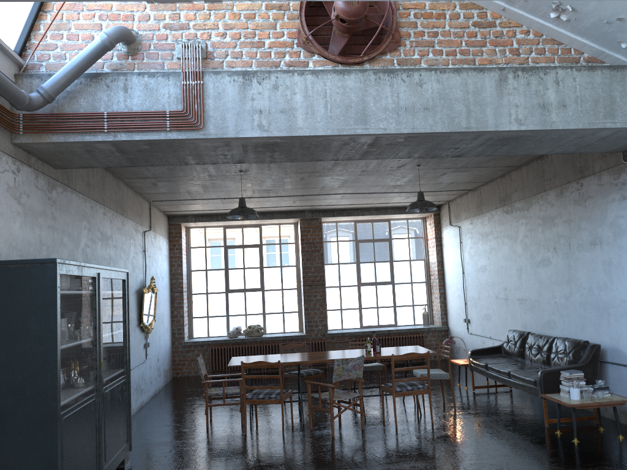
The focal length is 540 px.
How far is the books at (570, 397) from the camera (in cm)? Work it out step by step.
Opposite edges: (560, 395), (583, 395)
True size ≈ 28.3 cm
Apparent size = 583 − 560 = 23 px
Distance = focal length × true size / apparent size = 540 × 28.3 / 23 = 664.4 cm
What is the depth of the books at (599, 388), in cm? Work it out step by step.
Opposite edges: (589, 386), (608, 386)
True size ≈ 23.8 cm
Apparent size = 608 − 589 = 19 px
Distance = focal length × true size / apparent size = 540 × 23.8 / 19 = 676.4 cm
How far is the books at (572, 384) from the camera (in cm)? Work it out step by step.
Opposite edges: (561, 383), (585, 384)
True size ≈ 30.7 cm
Apparent size = √((585 − 561)² + (384 − 383)²) = 24 px
Distance = focal length × true size / apparent size = 540 × 30.7 / 24 = 690.8 cm
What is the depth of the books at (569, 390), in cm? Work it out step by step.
Opposite edges: (560, 390), (582, 391)
True size ≈ 27.8 cm
Apparent size = √((582 − 560)² + (391 − 390)²) = 22 px
Distance = focal length × true size / apparent size = 540 × 27.8 / 22 = 682.4 cm
